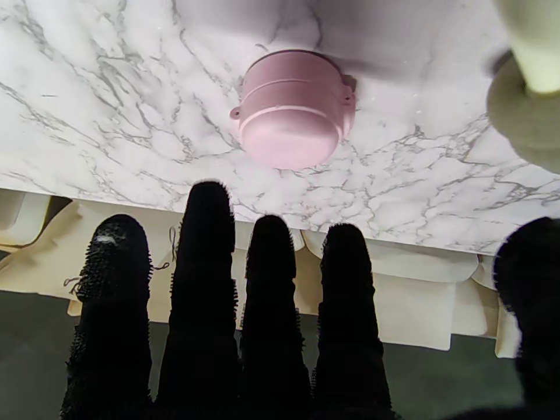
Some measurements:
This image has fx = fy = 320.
State how much farther from the camera the spot at pixel 194,173 is than the spot at pixel 301,97. Answer in inches.
=> ~6.7 inches
What distance separates the spot at pixel 532,67 from the camera (inches)?
=> ~5.7 inches
For this image, determine the depth of the spot at pixel 445,27. Answer in inches.
=> ~6.5 inches
How far away does the spot at pixel 137,68 sit from the point where this was shot (inches)?
=> ~7.9 inches
ok so the spot at pixel 403,352 and the spot at pixel 485,231, which one is further away from the camera in this shot
=> the spot at pixel 403,352
